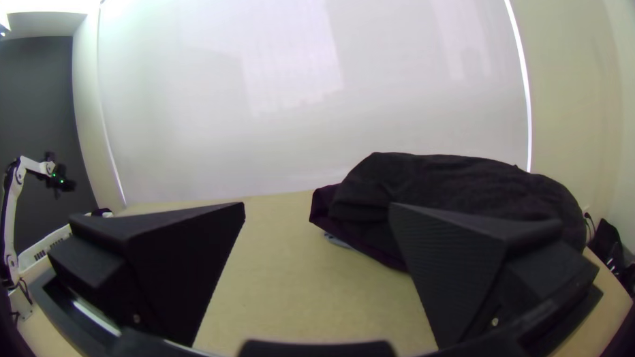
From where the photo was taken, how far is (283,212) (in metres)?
0.493

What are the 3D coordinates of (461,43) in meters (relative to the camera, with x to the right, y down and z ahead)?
(0.420, -0.375, 0.496)

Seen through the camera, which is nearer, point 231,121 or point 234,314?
point 234,314

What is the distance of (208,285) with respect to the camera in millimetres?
77

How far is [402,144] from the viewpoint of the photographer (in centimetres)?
63.1

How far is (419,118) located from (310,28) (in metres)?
0.404

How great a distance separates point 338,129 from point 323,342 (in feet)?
1.817

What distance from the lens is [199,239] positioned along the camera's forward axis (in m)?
0.073

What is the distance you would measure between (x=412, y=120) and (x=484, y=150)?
0.264m

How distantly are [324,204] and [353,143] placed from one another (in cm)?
33.3

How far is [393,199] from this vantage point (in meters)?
0.263

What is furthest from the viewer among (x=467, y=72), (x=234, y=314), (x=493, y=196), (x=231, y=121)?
(x=231, y=121)

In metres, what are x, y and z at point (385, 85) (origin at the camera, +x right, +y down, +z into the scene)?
(0.187, -0.251, 0.586)

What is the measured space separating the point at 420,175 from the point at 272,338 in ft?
0.807

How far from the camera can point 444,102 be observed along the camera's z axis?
0.568 meters

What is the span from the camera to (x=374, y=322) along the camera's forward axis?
0.198 m

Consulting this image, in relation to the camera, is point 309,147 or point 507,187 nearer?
point 507,187

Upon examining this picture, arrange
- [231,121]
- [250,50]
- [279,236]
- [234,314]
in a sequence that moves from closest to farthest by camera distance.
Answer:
[234,314]
[279,236]
[250,50]
[231,121]

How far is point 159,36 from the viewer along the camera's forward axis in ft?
2.116

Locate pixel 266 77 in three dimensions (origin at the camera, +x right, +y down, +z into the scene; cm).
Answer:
(-15.4, -29.7, 63.7)

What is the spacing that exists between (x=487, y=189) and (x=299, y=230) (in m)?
0.309

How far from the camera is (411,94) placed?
22.84 inches

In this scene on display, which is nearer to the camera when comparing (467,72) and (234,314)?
(234,314)
